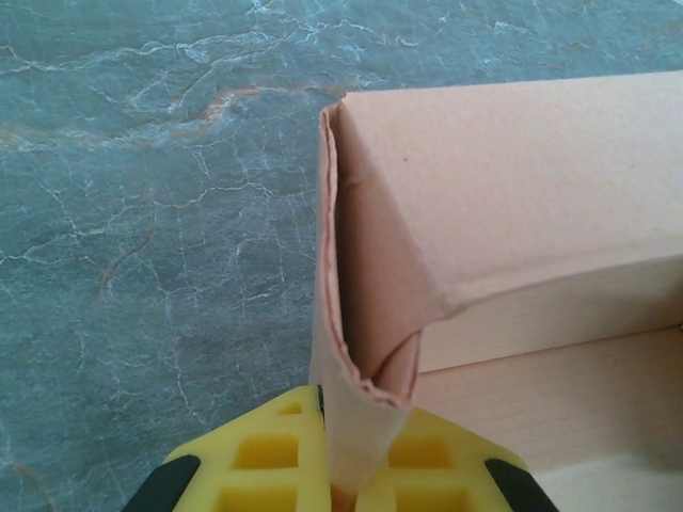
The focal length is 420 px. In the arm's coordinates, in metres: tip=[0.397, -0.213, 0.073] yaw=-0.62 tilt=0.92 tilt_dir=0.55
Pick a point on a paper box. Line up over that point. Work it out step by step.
Paper box: at (498, 272)
Where the gripper would land: (263, 415)
Error right in the picture ≈ -0.001 m
Error up in the picture ≈ 0.017 m
Picture right, in the arm's axes = (cos(yaw), sin(yaw)) = (cos(-0.62), sin(-0.62)) = (0.814, -0.581)
Picture up, in the arm's axes = (-sin(yaw), cos(yaw)) = (0.581, 0.814)
Move = error right * picture right + error up * picture up = -0.001 * (0.814, -0.581) + 0.017 * (0.581, 0.814) = (0.009, 0.014) m
Goal = tip + move = (0.397, -0.213) + (0.009, 0.014) = (0.406, -0.199) m
Length of the move = sqrt(0.009^2 + 0.014^2) = 0.017 m
Lined up before the move (within 0.02 m)? 0.017 < 0.02, so yes
